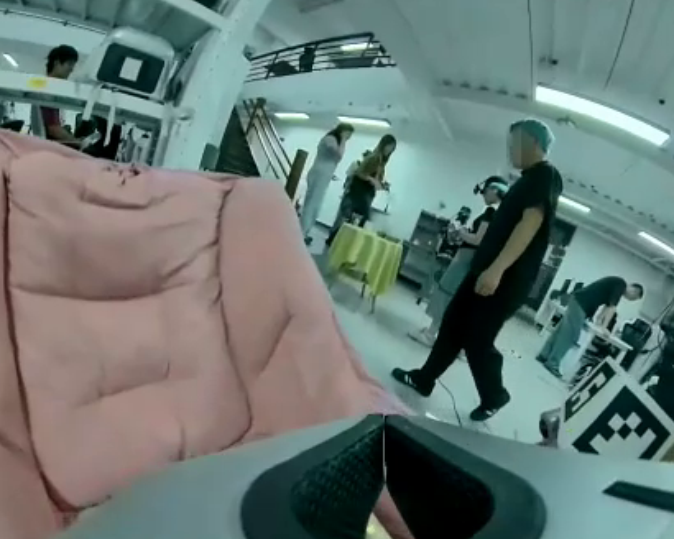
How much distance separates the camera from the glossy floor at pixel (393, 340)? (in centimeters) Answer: 196.9 centimeters
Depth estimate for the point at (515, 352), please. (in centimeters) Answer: 245.3 centimeters
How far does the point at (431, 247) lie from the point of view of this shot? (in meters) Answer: 3.948 meters
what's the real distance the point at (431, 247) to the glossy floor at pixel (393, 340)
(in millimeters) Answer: 2472 millimeters
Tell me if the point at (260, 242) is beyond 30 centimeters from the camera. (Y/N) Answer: Y
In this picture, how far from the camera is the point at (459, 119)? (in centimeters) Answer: 328.2 centimeters
